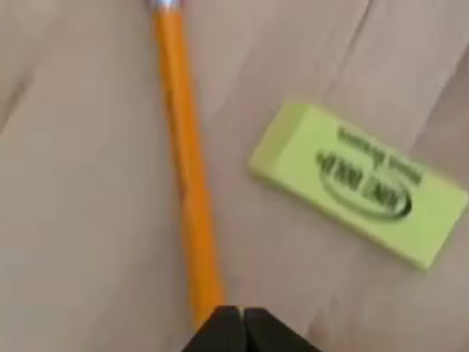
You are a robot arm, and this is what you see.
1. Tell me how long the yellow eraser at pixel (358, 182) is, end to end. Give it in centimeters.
4.9 centimeters
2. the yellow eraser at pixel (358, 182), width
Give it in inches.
0.8 inches
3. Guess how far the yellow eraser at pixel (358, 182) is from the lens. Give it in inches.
5.4 inches
